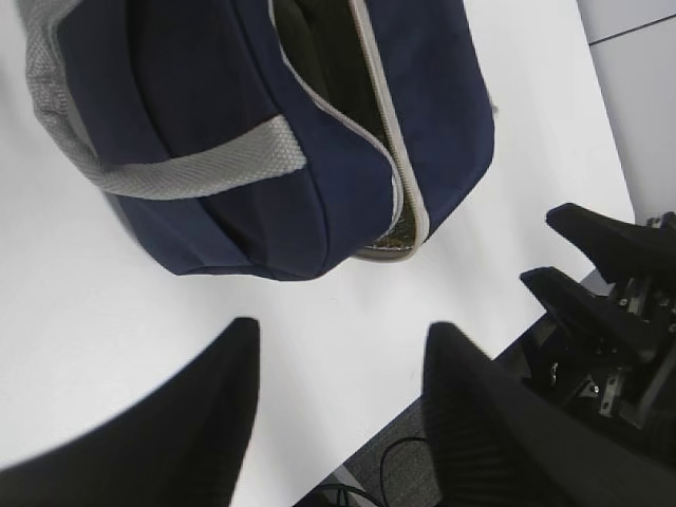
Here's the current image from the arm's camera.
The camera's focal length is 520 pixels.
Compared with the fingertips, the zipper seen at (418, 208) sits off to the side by 37 mm to the right.
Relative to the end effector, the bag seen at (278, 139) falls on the left.
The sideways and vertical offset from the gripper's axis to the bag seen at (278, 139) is 23 mm to the left and 40 mm up.
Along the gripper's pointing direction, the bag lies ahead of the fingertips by 76 mm.
